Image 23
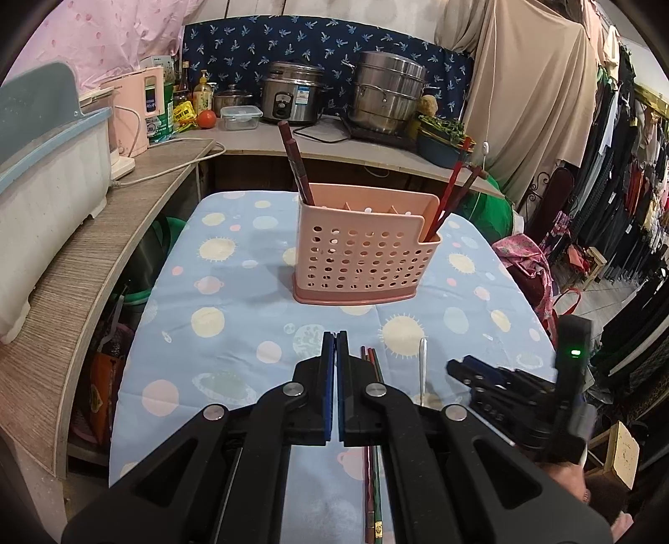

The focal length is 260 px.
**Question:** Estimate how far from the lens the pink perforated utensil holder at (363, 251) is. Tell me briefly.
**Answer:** About 29.4cm from the camera.

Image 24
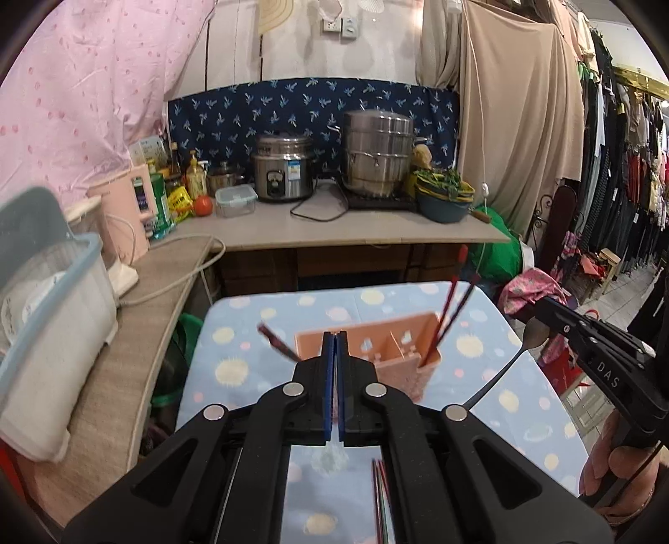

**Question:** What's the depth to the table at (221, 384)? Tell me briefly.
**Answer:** 37.5cm from the camera.

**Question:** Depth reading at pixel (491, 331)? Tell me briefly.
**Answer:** I'd say 48.0cm.

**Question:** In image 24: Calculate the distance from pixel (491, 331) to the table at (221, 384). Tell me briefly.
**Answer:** My estimate is 54.7cm.

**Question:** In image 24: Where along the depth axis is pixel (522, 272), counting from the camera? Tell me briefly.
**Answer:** Looks like 99.8cm.

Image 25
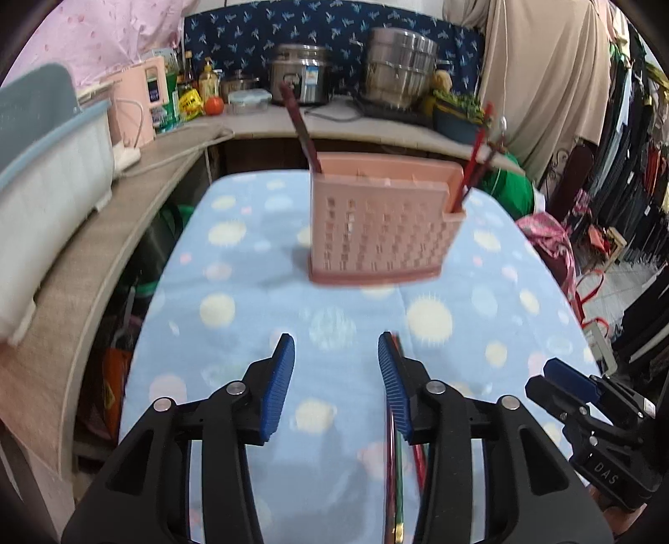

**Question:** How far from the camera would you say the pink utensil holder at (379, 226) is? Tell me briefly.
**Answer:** It's about 26.0cm away.

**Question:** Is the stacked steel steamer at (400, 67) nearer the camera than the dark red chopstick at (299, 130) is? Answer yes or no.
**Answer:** no

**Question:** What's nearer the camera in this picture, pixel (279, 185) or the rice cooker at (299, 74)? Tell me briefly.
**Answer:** Pixel (279, 185), it seems.

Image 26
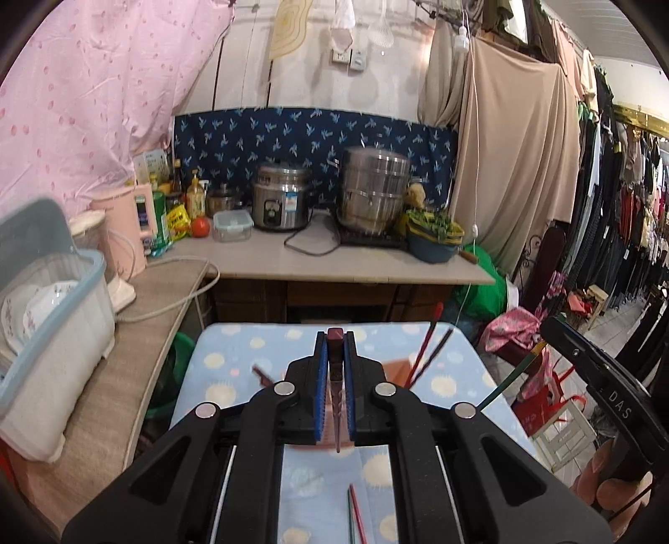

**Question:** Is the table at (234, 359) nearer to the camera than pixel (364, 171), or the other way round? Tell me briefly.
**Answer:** The table at (234, 359), it seems.

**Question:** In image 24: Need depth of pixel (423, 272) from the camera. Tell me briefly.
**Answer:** 101.3cm, roughly.

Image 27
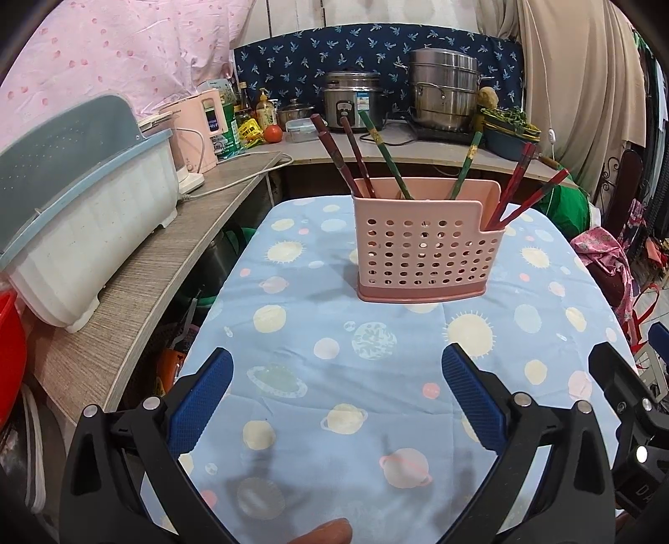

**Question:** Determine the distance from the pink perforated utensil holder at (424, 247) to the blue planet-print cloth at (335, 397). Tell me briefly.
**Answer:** It's about 18.8cm.

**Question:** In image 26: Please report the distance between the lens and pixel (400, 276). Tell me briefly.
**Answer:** Roughly 82.9cm.

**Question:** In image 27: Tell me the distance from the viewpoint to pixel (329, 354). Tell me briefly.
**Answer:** Approximately 28.3cm.

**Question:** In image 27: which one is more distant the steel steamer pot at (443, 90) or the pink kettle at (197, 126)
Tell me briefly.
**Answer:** The steel steamer pot is further away.

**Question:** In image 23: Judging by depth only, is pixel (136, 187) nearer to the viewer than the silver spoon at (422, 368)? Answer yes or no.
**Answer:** no

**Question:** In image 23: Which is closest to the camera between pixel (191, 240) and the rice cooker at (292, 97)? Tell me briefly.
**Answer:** Pixel (191, 240) is closer.

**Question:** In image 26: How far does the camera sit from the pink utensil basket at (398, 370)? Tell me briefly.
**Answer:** Around 37.0cm.

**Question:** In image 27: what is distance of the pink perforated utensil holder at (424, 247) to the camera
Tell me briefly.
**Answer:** It's about 27.2cm away.

